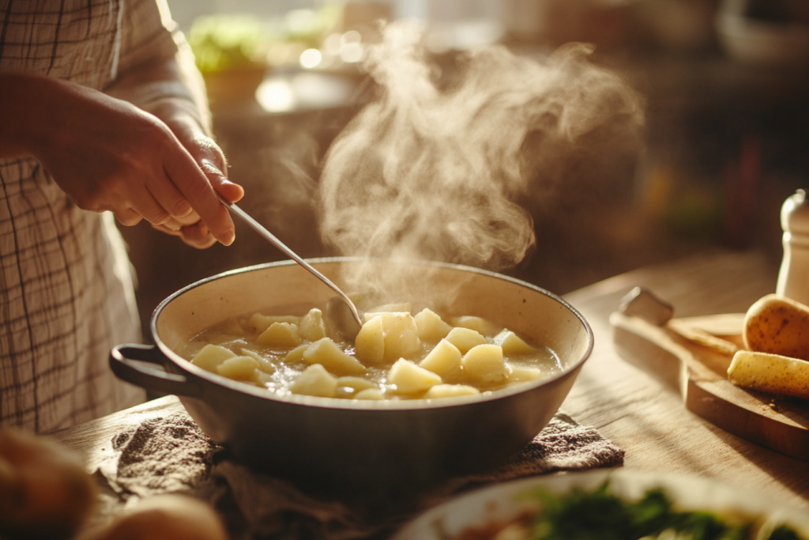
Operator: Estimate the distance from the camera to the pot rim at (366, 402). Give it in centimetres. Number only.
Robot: 49.5
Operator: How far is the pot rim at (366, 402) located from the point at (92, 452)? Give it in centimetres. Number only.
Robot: 24.1
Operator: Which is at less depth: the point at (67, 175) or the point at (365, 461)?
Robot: point at (365, 461)
